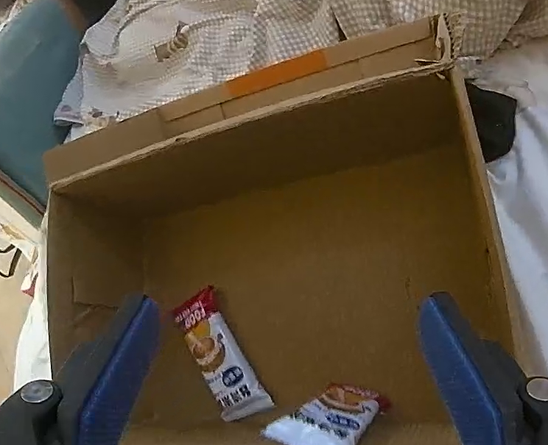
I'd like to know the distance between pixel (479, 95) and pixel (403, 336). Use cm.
Around 21.6 centimetres
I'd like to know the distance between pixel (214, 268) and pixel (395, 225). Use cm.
Around 14.1 centimetres
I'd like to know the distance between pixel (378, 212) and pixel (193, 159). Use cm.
Around 12.8 centimetres
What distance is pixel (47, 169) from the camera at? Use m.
Around 0.307 metres
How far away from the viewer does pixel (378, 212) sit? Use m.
Around 0.303 metres
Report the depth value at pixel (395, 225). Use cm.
Around 29.6 centimetres
